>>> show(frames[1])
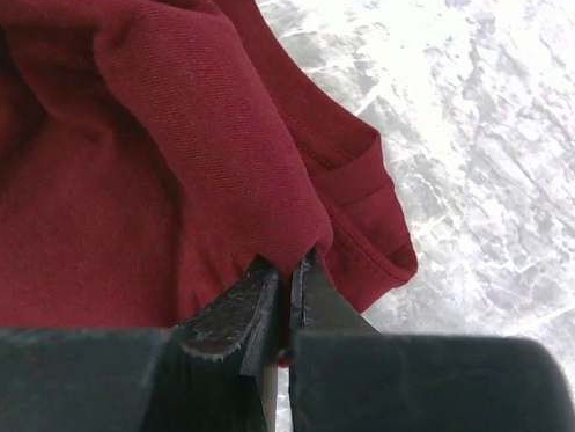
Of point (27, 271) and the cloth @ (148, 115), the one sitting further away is point (27, 271).
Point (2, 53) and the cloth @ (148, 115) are 0.079 m apart.
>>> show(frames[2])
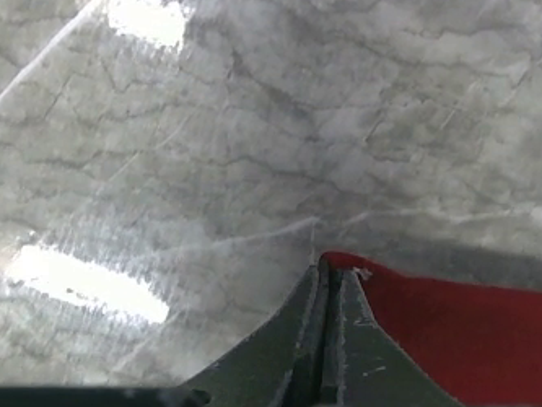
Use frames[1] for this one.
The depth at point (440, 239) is 0.220 m.
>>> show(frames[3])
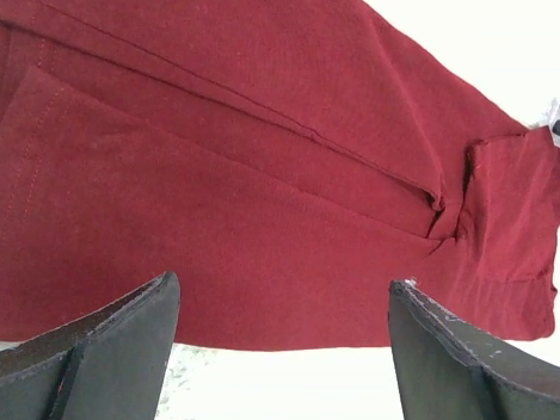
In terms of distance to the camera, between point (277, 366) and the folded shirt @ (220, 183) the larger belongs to point (277, 366).
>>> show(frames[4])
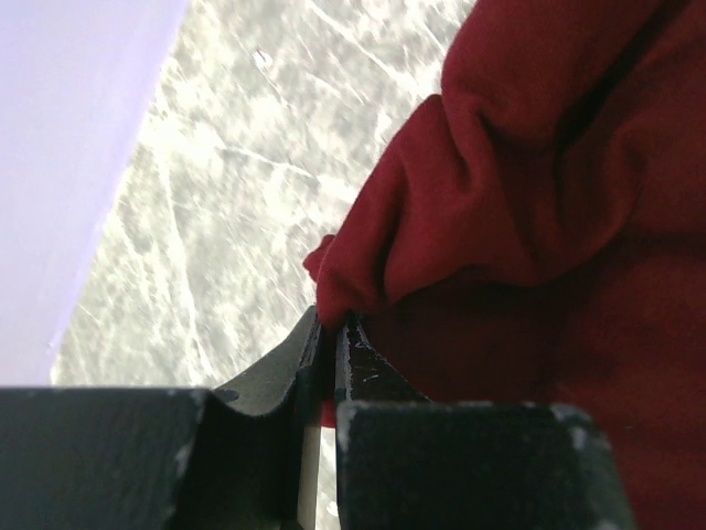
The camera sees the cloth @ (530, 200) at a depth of 0.114 m.
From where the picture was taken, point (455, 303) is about 0.140 m away.
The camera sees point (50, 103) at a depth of 0.277 m.
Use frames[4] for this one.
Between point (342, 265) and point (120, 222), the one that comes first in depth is point (342, 265).
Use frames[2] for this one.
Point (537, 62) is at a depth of 0.181 m.
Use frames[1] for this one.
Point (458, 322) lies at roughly 0.231 m from the camera.
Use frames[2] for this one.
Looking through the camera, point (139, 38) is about 0.176 m away.
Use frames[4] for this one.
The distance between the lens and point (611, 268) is 0.132 m.
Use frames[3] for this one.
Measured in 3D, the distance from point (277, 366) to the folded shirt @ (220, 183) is 0.141 m.
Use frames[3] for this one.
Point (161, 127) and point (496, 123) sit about 0.336 m from each other.
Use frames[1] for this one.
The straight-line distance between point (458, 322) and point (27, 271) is 0.198 m.
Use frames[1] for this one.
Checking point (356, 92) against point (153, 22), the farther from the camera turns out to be point (356, 92).
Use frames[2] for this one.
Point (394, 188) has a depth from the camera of 0.188 m.
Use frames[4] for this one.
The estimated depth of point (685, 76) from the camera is 0.113 m.
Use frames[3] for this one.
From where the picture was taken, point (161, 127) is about 0.258 m away.
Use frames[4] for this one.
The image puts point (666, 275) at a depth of 0.125 m.
